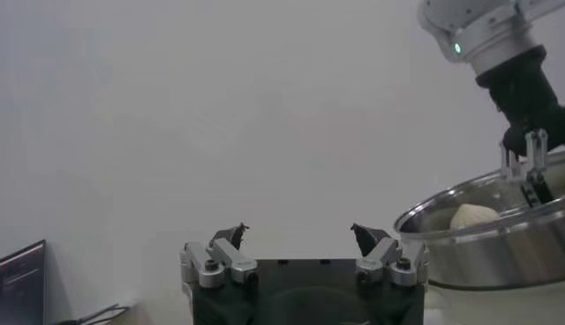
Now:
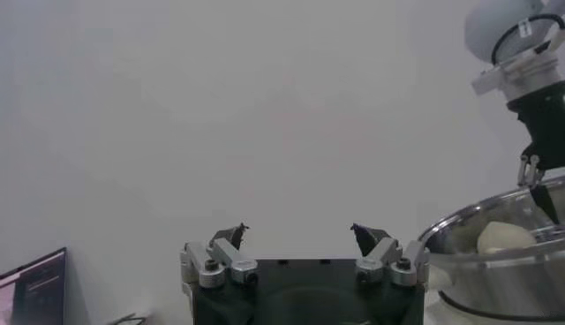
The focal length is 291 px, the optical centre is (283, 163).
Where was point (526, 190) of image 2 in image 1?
[495, 175]
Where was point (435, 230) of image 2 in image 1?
[412, 213]
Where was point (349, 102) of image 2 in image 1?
[330, 92]
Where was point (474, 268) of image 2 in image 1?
[444, 244]
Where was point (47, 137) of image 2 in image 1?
[22, 127]
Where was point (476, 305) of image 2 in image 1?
[446, 279]
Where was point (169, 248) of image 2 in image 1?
[153, 238]
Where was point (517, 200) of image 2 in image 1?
[487, 184]
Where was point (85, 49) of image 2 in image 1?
[61, 37]
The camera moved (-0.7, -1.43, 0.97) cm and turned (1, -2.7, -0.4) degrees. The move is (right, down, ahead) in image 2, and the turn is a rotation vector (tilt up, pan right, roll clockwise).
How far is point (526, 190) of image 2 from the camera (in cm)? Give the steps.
Match in image 1: (495, 175)
Lens distortion: small
With the camera's turn undone = (495, 175) rotated by (-1, 2.7, 0.4) degrees = (517, 182)
Parallax in x = 517 - 526 = -9 px, too small to triangulate
Depth by eye ≈ 48.4 cm
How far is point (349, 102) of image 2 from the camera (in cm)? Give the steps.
Match in image 1: (330, 92)
Lens distortion: small
With the camera's turn undone = (330, 92) rotated by (-1, 2.7, 0.4) degrees = (344, 97)
Parallax in x = 344 - 349 = -5 px, too small to triangulate
Depth by eye ≈ 69.2 cm
